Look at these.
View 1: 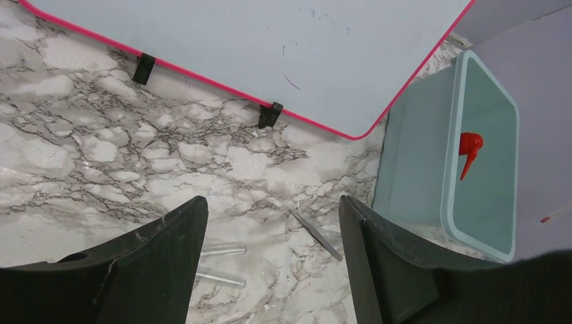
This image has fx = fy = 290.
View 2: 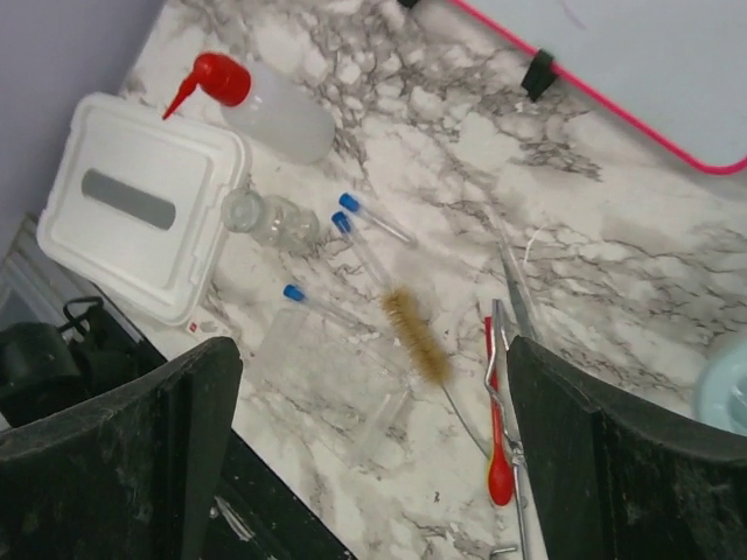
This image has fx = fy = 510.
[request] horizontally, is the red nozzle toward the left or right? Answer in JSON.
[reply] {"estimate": "left"}
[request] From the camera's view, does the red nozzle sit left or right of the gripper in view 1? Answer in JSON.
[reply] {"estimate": "right"}
